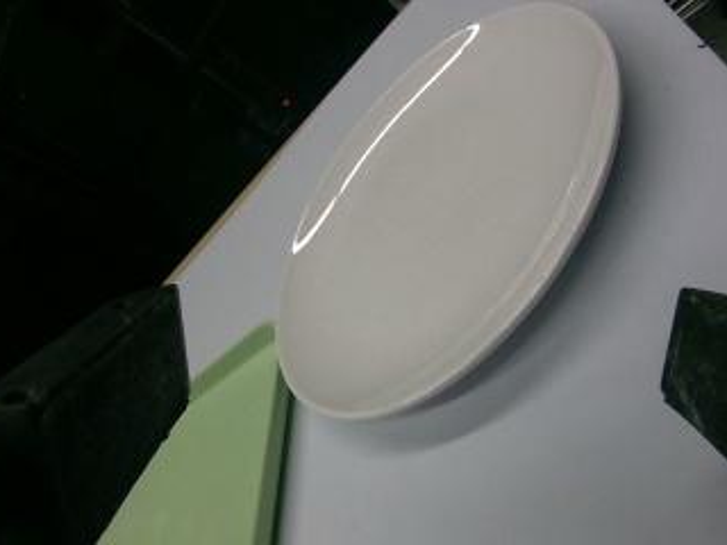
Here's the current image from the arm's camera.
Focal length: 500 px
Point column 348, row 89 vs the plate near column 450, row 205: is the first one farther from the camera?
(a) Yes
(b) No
a
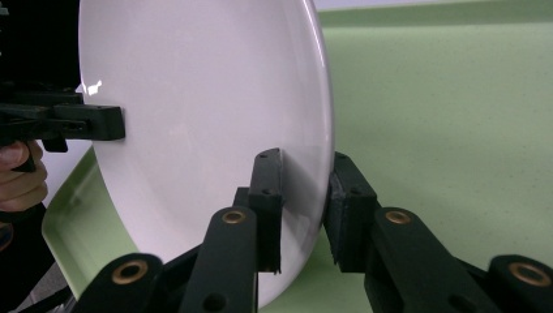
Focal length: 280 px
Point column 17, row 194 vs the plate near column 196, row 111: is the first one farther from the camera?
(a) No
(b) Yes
b
